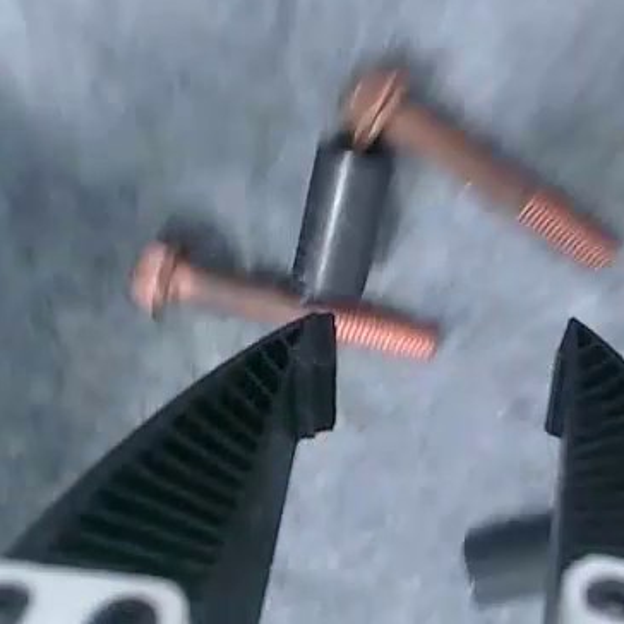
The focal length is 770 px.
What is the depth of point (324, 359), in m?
0.117
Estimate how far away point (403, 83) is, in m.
0.164
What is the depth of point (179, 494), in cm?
9.0
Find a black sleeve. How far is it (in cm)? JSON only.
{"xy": [343, 218], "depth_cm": 17.1}
